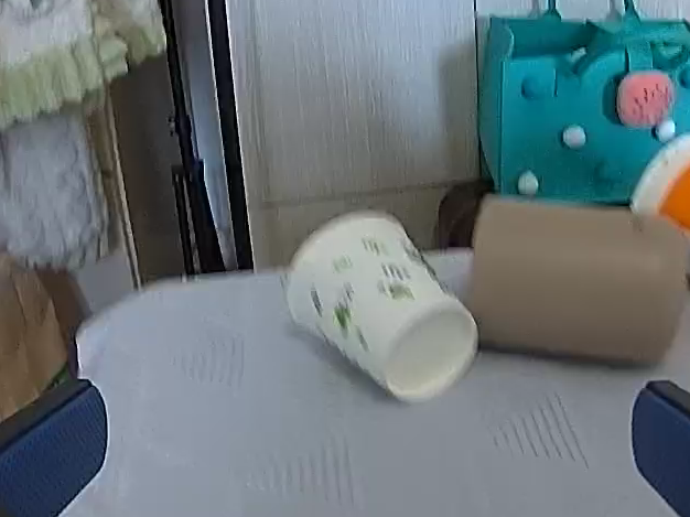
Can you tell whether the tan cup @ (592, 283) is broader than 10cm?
no
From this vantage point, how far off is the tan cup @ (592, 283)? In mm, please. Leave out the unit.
380
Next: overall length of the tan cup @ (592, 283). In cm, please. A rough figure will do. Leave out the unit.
11
